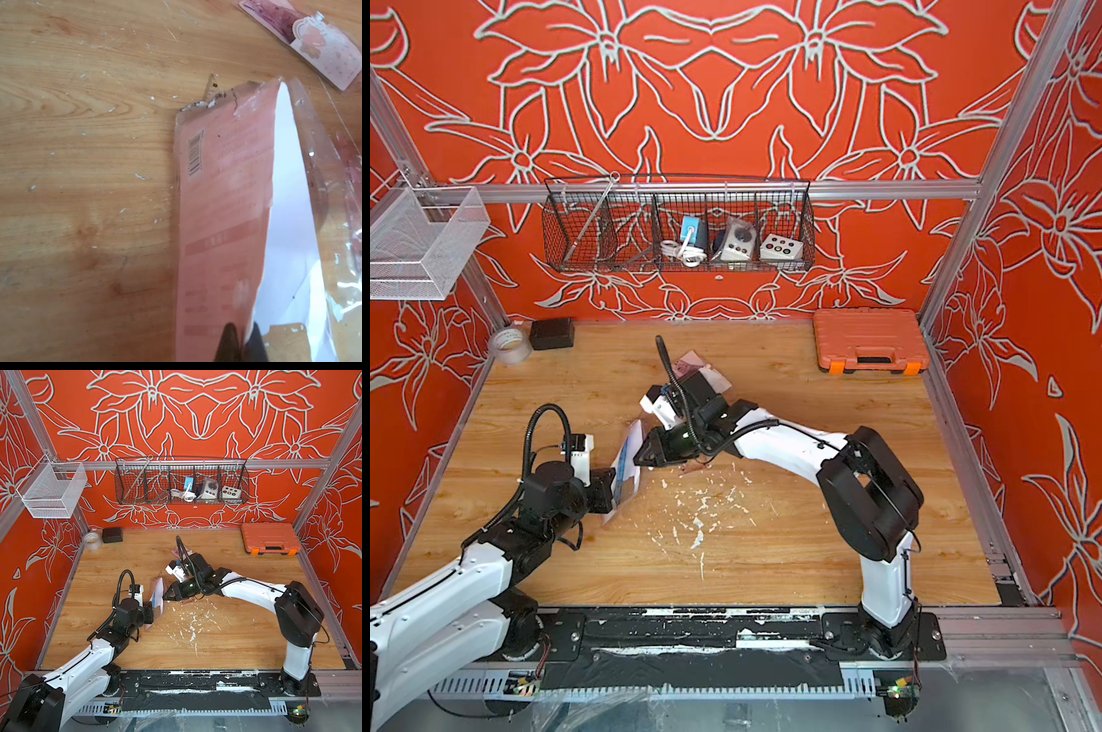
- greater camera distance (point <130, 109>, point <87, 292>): point <130, 109>
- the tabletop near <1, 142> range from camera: 19.4cm
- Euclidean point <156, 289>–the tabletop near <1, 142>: 13.0cm
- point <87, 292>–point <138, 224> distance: 4.4cm
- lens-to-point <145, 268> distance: 16.5cm
